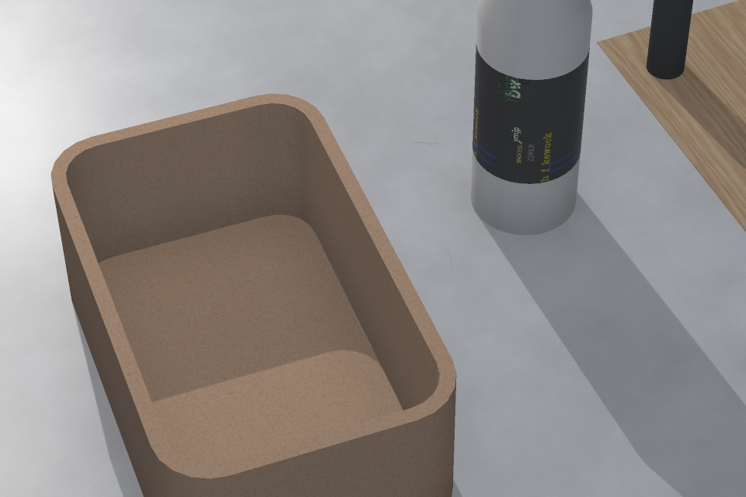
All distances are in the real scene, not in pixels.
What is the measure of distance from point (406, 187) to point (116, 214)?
171 millimetres

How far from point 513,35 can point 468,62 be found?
203 millimetres

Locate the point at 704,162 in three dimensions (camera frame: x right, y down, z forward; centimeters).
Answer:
(19.2, -5.0, 118.1)

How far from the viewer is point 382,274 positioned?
101.7cm

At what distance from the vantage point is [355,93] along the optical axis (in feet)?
4.03

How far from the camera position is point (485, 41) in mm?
1061

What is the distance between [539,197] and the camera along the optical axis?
112.2 cm

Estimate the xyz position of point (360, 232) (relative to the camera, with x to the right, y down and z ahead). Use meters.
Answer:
(-0.006, -0.008, 1.038)

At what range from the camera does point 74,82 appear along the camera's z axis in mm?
1236

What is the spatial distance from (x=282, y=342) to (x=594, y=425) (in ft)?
0.56

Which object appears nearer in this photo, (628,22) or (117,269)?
(117,269)

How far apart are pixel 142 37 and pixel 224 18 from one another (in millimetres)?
53

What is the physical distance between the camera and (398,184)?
46.13 inches

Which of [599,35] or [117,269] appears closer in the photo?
[117,269]

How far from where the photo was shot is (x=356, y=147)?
1.19 meters

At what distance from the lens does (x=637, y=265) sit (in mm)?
1125

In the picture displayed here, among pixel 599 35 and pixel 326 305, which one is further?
pixel 599 35

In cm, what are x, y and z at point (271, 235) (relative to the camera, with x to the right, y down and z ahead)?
(-5.7, -0.7, 114.0)

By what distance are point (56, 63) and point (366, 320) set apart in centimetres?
29.8

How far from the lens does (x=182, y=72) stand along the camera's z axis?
48.88 inches

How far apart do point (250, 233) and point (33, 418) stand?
16.9cm
